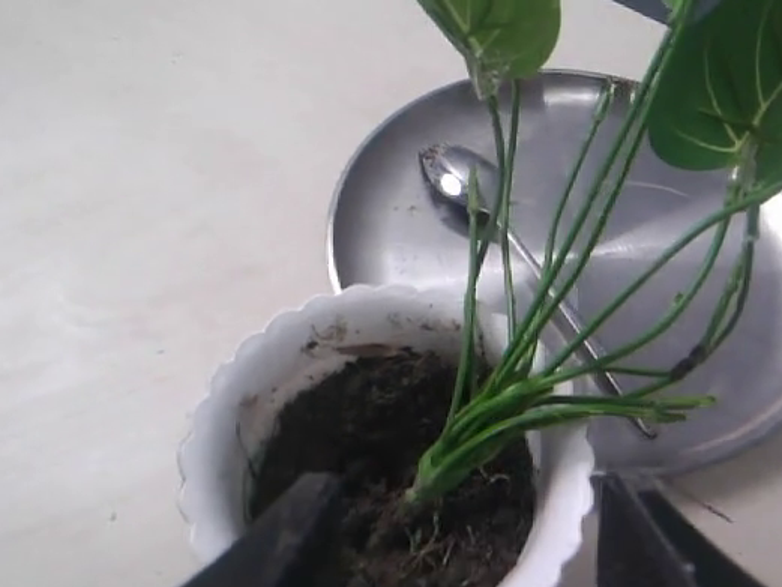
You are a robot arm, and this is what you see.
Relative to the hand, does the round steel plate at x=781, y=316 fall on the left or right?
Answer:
Right.
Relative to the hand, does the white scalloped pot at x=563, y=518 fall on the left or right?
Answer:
Right.
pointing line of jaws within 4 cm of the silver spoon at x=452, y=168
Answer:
Yes.
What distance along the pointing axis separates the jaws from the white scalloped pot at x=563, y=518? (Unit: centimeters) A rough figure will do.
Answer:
9 cm.
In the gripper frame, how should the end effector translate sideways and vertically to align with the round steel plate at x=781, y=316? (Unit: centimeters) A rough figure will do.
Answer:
Right: 16 cm, down: 5 cm.
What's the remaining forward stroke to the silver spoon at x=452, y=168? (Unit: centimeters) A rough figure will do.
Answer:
30 cm.
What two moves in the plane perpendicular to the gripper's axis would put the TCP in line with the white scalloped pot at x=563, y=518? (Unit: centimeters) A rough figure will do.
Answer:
Right: 3 cm, down: 6 cm.
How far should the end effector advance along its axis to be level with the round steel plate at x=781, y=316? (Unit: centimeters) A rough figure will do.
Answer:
25 cm.
